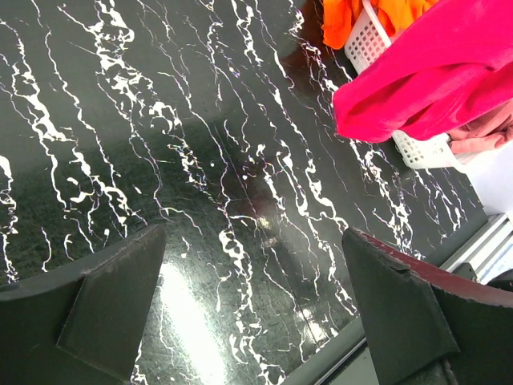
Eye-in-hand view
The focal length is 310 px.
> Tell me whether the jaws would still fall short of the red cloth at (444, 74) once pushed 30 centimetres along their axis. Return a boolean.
false
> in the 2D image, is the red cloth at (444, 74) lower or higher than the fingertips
higher
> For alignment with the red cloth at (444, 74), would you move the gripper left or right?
right
